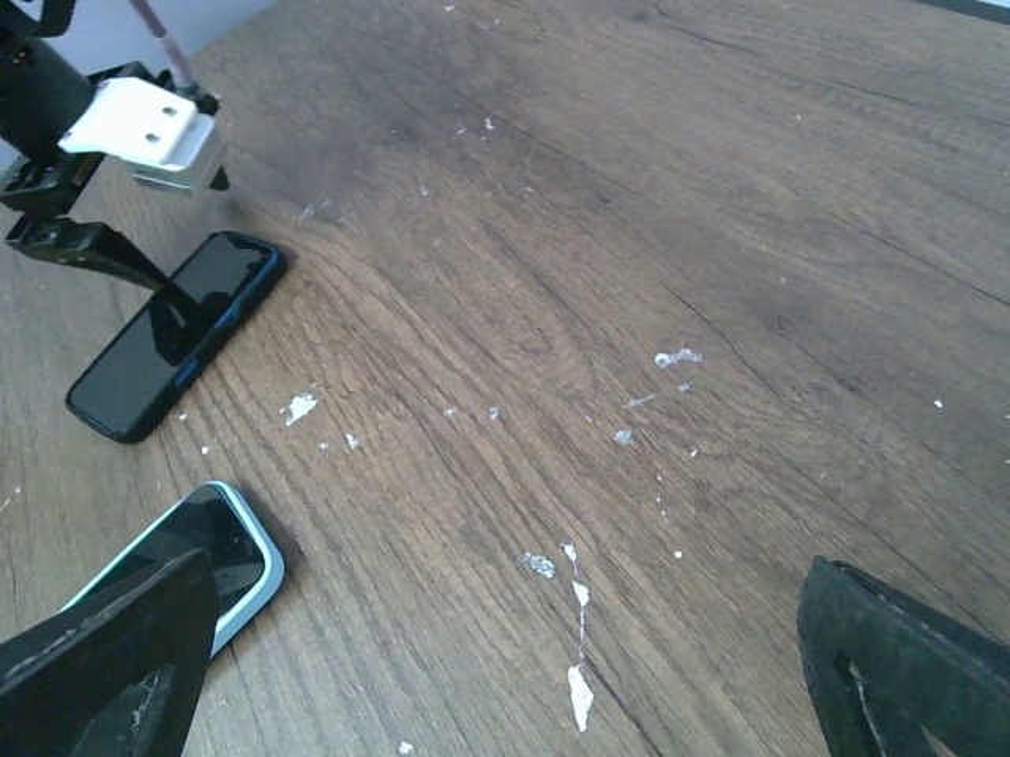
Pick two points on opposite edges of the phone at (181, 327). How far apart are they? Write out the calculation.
True span: about 15.0 cm
Edge pixels: (95, 428), (256, 240)
Span in pixels = sqrt((256 - 95)^2 + (428 - 240)^2) = 248 px
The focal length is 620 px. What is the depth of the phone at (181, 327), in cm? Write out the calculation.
Distance = focal length * true span / span in pixels = 620 * 15.0 / 248 = 37.5 cm
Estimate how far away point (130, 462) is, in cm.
34.7
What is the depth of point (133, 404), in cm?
35.4
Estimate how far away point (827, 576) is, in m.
0.086
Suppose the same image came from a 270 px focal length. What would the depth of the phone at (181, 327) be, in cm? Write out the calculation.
Distance = focal length * true span / span in pixels = 270 * 15.0 / 248 = 16.3 cm
